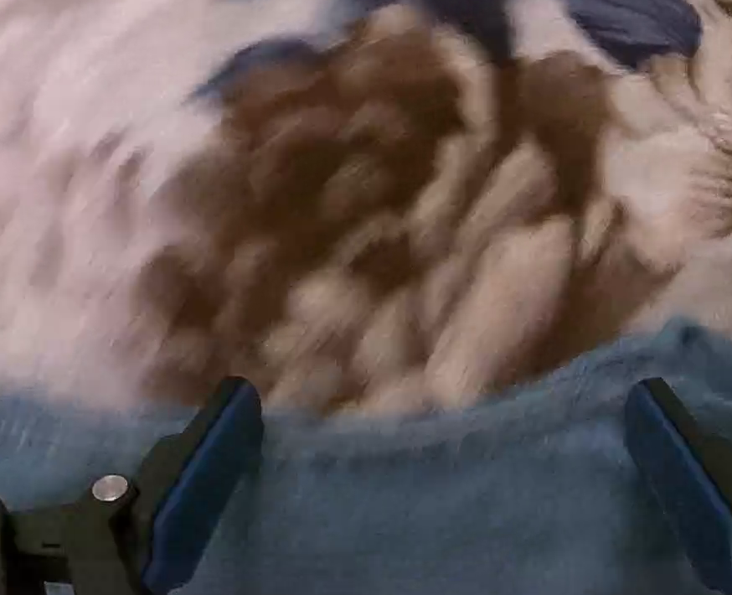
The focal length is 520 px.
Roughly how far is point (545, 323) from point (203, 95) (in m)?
0.114

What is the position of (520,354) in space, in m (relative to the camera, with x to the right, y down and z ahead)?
(0.039, 0.015, 0.126)

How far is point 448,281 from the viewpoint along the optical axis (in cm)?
12.8

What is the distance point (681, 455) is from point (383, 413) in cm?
7.4

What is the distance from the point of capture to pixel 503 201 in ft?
0.416

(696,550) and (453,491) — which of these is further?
(453,491)

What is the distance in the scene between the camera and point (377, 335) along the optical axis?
0.130m

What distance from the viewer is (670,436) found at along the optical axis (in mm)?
80

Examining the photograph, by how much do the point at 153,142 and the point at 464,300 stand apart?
9.9cm

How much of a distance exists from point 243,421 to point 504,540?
0.065 meters

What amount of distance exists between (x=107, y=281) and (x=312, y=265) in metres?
0.063

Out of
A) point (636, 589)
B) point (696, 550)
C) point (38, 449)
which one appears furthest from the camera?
point (38, 449)

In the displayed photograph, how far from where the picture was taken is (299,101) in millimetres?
133

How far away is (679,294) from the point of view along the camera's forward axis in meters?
0.121

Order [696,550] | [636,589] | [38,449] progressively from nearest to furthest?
[696,550] < [636,589] < [38,449]

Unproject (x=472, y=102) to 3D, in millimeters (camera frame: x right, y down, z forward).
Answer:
(28, -52, 128)

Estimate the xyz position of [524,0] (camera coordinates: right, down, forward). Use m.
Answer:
(0.045, -0.087, 0.127)

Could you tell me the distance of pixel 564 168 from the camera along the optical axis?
0.125m

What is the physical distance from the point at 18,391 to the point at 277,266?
0.100 m

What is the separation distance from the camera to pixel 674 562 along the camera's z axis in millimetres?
100

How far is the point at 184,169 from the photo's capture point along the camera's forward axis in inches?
5.35
